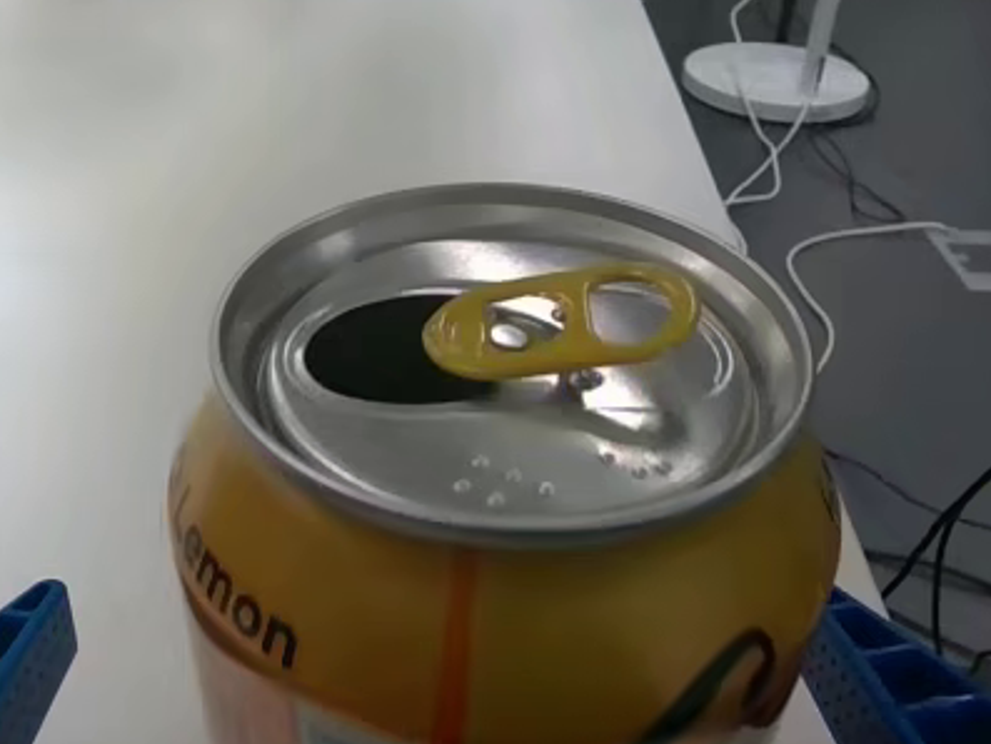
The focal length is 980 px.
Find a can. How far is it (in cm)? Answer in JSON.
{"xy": [493, 597], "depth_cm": 7.3}
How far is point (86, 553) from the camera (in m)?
0.230
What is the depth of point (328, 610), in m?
0.076
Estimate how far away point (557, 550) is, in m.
0.072
